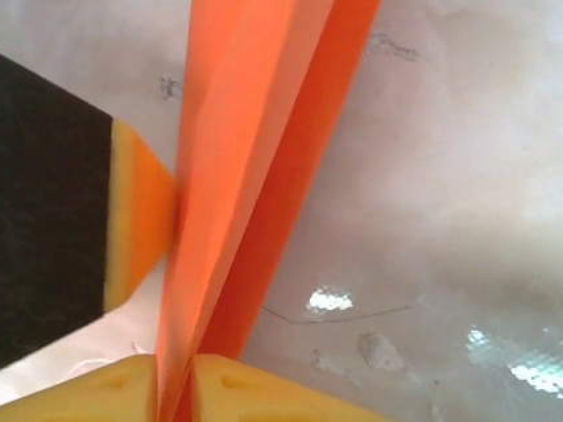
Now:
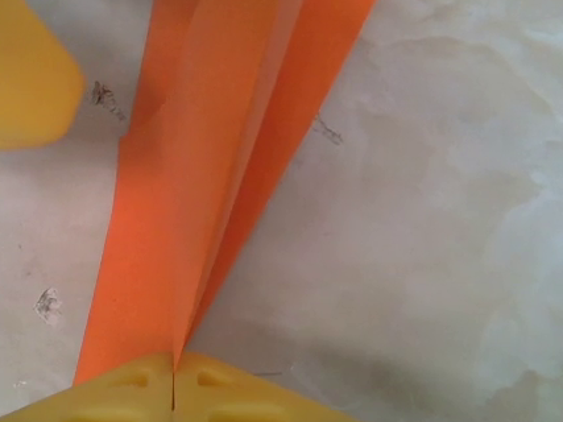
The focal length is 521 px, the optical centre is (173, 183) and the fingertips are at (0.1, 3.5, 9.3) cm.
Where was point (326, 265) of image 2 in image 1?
[431, 190]
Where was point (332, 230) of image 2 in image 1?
[430, 153]
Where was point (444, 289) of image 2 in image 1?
out of view
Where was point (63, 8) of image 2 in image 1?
[108, 20]
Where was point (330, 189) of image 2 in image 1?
[417, 110]
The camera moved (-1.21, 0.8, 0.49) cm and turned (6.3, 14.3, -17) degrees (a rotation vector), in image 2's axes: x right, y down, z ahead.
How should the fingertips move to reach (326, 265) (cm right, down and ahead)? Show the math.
Match in image 1: (431, 190)
Lens distortion: small
With the camera's turn undone = (431, 190) rotated by (-6.3, -14.3, 17) degrees = (268, 296)
Shift in x = 268 − 326 = -58 px
Pixels from centre = 268 − 173 = 95 px
Depth = (focal length × move right − pixels from centre × move ahead) / shift = (521 × (-1.21) − 95 × 0.49) / (-58) = (-630.41 − 46.55) / (-58) = -676.96 / (-58) = 11.7 cm
Right of the camera = (x − centre x) × depth / focal length = (326 − 173) × 11.7 / 521 = 3.4 cm
Down from the camera = (y − centre y) × depth / focal length = (265 − 183) × 11.7 / 521 = 1.8 cm
From the fingertips = (right, down, depth) − fingertips = (3.4, 1.8, 11.7) − (0.1, 3.5, 9.3) = (3.3, -1.7, 2.4) cm
Between the fingers? no
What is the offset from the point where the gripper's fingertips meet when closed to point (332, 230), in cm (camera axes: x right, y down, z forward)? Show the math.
Match in image 1: (430, 153)
Lens distortion: small
With the camera's turn undone = (430, 153) rotated by (-6.3, -14.3, 17) degrees = (276, 262)
Shift in x = 276 − 332 = -56 px
Pixels from centre = 276 − 173 = 103 px
Depth = (focal length × move right − pixels from centre × move ahead) / shift = (521 × (-1.21) − 103 × 0.49) / (-56) = (-630.41 − 50.47) / (-56) = -680.88 / (-56) = 12.2 cm
Right of the camera = (x − centre x) × depth / focal length = (332 − 173) × 12.2 / 521 = 3.7 cm
Down from the camera = (y − centre y) × depth / focal length = (230 − 183) × 12.2 / 521 = 1.1 cm
From the fingertips = (right, down, depth) − fingertips = (3.7, 1.1, 12.2) − (0.1, 3.5, 9.3) = (3.6, -2.4, 2.9) cm
Between the fingers? no
